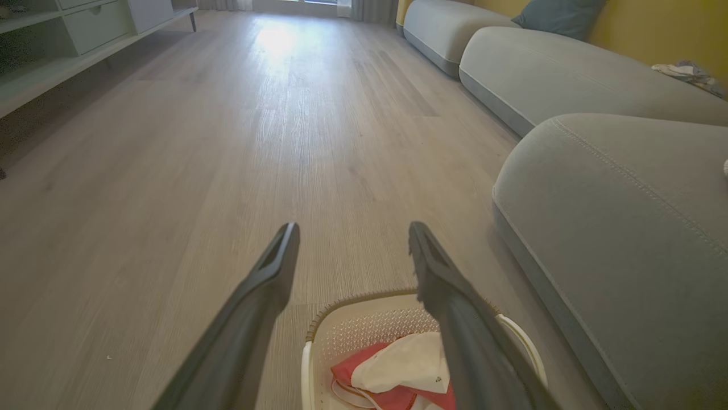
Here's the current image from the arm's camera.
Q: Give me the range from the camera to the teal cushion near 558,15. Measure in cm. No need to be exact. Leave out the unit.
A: 138
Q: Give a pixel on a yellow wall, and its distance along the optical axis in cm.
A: 653,28, 108 cm
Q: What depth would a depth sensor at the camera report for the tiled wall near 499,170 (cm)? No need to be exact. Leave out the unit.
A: No tiled wall visible
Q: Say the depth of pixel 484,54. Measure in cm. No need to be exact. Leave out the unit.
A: 135
